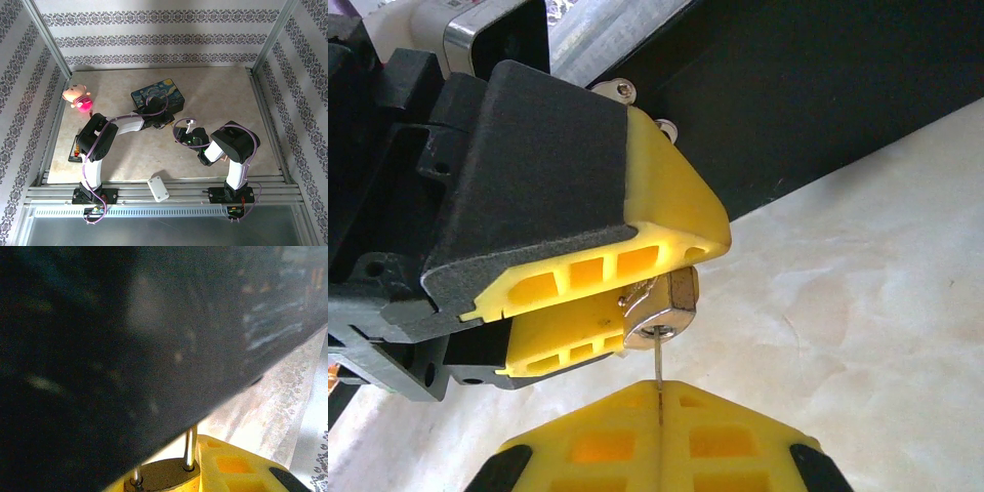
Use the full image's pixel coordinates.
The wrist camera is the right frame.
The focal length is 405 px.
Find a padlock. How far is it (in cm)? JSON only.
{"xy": [668, 308], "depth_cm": 9.5}
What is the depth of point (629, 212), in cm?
7.9
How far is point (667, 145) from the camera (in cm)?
9.8
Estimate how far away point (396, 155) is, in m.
0.085
